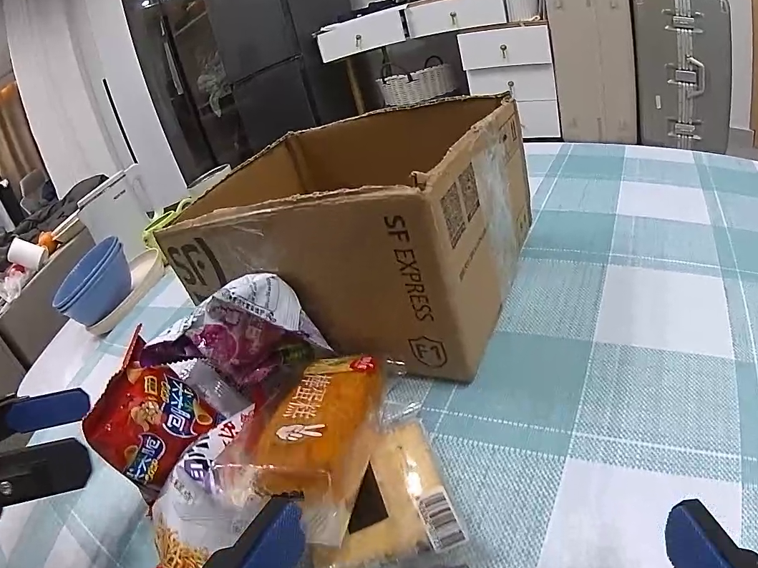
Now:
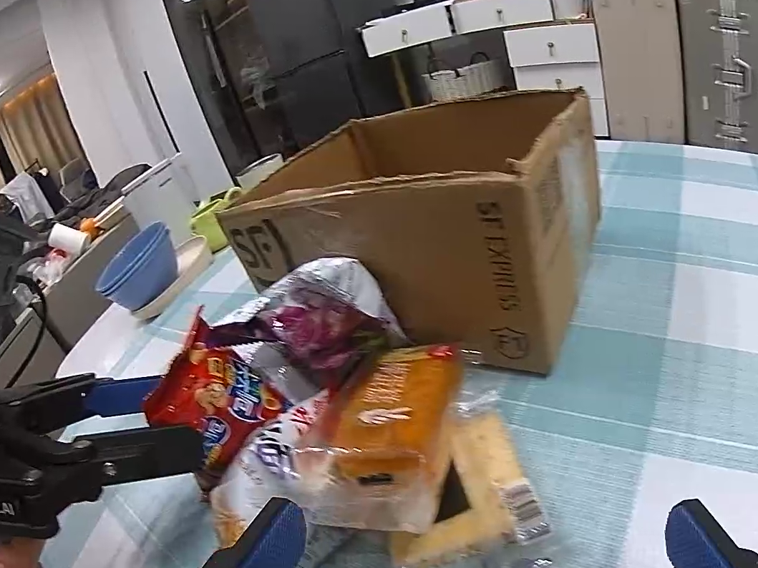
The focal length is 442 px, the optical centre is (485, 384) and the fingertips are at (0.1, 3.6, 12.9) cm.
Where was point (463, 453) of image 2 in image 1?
[382, 463]
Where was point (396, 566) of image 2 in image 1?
out of view
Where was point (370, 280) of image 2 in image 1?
[289, 295]
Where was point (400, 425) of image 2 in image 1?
[314, 442]
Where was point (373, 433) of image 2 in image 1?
[289, 450]
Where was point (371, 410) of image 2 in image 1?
[289, 425]
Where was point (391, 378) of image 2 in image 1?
[311, 391]
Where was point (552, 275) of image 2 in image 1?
[466, 284]
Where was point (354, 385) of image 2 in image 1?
[278, 399]
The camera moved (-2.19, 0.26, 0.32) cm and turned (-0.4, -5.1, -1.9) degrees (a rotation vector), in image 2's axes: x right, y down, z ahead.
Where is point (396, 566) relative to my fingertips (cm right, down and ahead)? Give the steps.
Same point in image 1: out of view, so can't triangulate
Estimated depth ≈ 17.5 cm
Right of the camera ≈ -3.8 cm
Down from the camera ≈ 7.8 cm
From the fingertips = (right, down, depth) − fingertips = (-3.8, 7.8, 17.5) − (0.1, 3.6, 12.9) = (-3.9, 4.2, 4.6) cm
Between the fingers? no
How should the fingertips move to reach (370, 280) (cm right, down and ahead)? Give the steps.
Same point in image 1: (289, 295)
Lens distortion: too large to triangulate
Estimated depth ≈ 21.5 cm
Right of the camera ≈ -5.8 cm
Down from the camera ≈ -5.3 cm
From the fingertips = (right, down, depth) − fingertips = (-5.8, -5.3, 21.5) − (0.1, 3.6, 12.9) = (-5.9, -8.9, 8.6) cm
Between the fingers? no
